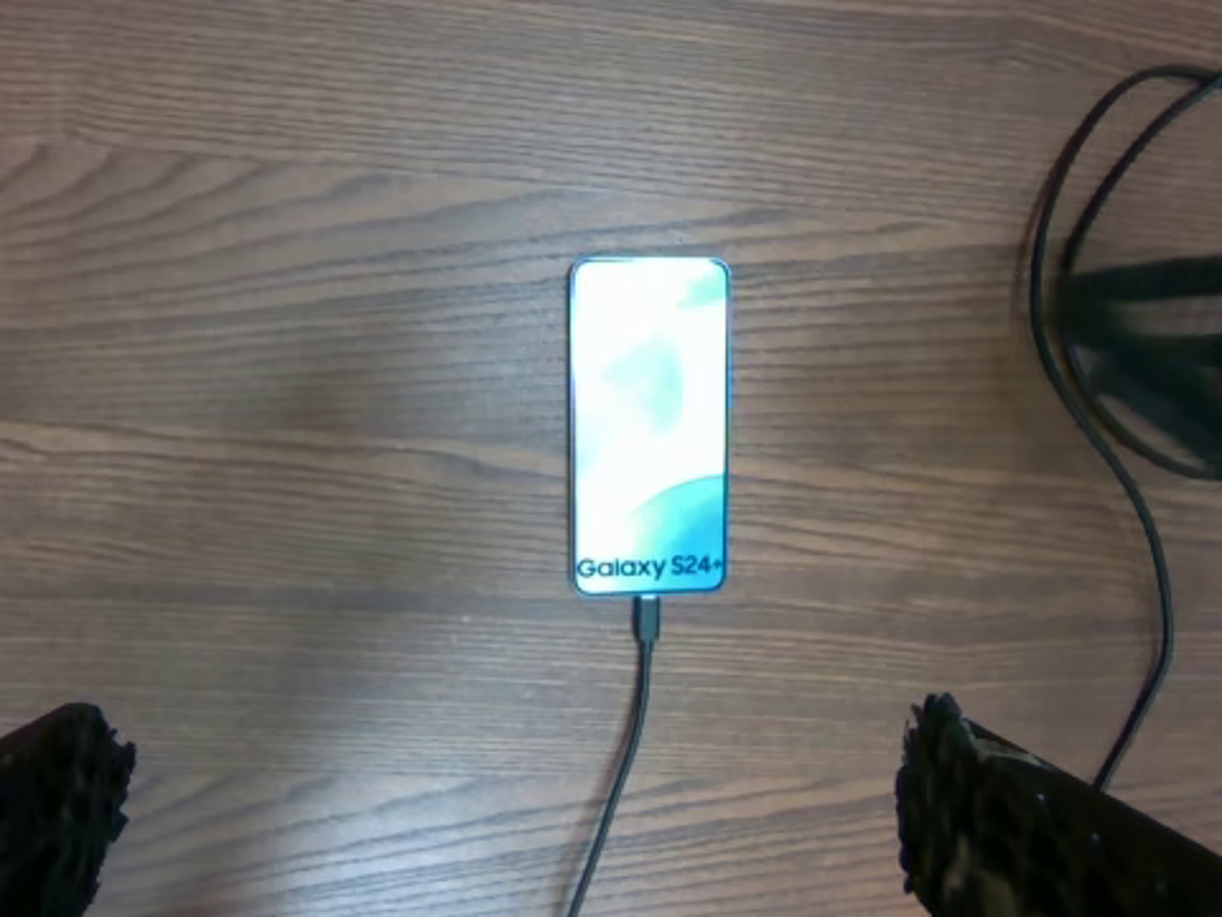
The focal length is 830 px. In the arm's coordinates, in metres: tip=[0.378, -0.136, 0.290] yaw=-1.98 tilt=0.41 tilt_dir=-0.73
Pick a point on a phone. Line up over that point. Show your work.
Phone: at (647, 301)
Spot straight below the gripper: (433, 486)
Offset right in the picture ≈ 0.099 m
Offset up in the picture ≈ 0.086 m
Picture right, in the arm's axes = (cos(yaw), sin(yaw)) = (cos(-1.98), sin(-1.98)) = (-0.398, -0.917)
Picture up, in the arm's axes = (-sin(yaw), cos(yaw)) = (0.917, -0.398)
Move = offset right × picture right + offset up × picture up = 0.099 × (-0.398, -0.917) + 0.086 × (0.917, -0.398) = (0.039, -0.125) m
Goal = tip + move = (0.378, -0.136) + (0.039, -0.125) = (0.417, -0.261) m
Distance to move = √(0.039² + (-0.125)²) = 0.131 m
Lined up before moving (within 0.02 m)? 0.131 ≥ 0.02, so no
